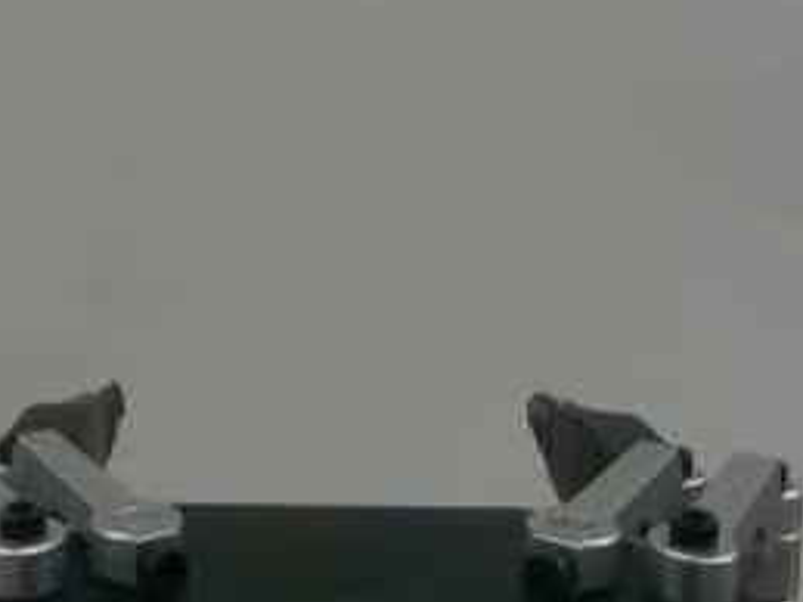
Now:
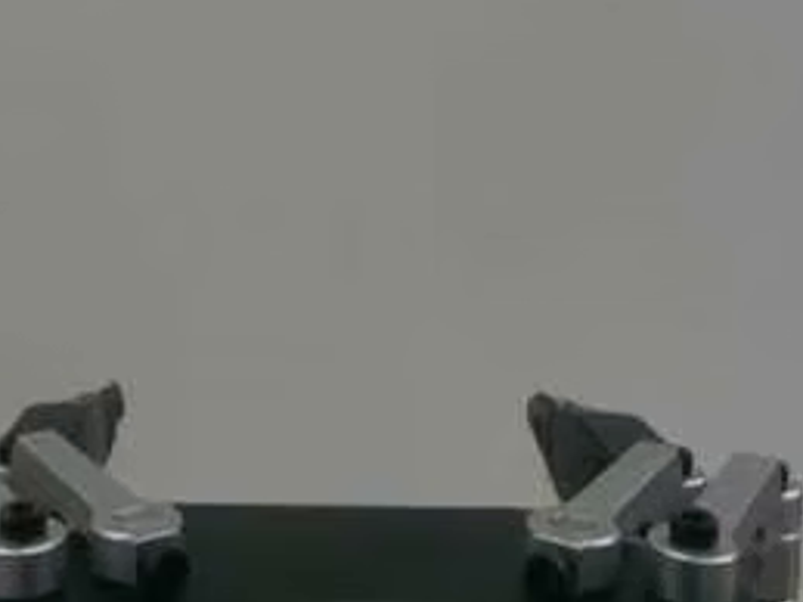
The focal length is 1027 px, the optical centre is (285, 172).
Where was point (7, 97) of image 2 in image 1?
[49, 98]
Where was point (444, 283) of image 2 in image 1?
[484, 281]
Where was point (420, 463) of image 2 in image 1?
[460, 458]
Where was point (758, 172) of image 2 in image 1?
[799, 168]
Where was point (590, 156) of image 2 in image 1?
[630, 154]
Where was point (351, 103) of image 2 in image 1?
[391, 102]
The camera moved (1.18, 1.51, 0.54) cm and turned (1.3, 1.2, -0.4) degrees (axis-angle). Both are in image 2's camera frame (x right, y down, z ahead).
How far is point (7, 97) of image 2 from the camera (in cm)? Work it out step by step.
In image 1: (49, 98)
Lens distortion: small
With the camera's turn undone = (49, 98) rotated by (-1.3, -1.2, 0.4) degrees = (27, 119)
Disparity in y = 119 - 97 = 22 px
Pixels from centre = 119 - 172 = -53 px
Depth = (focal length · move down - pixels from centre · move ahead) / disparity = (1027 · 1.51 - (-53) · 0.54) / 22 = (1550.77 - (-28.62)) / 22 = 1579.39 / 22 = 71.8 cm
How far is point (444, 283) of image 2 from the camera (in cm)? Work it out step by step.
In image 1: (484, 281)
Lens distortion: small
With the camera's turn undone = (484, 281) rotated by (-1.3, -1.2, 0.4) degrees = (461, 305)
Disparity in y = 305 - 283 = 22 px
Pixels from centre = 305 - 172 = 133 px
Depth = (focal length · move down - pixels from centre · move ahead) / disparity = (1027 · 1.51 - 133 · 0.54) / 22 = (1550.77 - 71.82) / 22 = 1478.95 / 22 = 67.2 cm
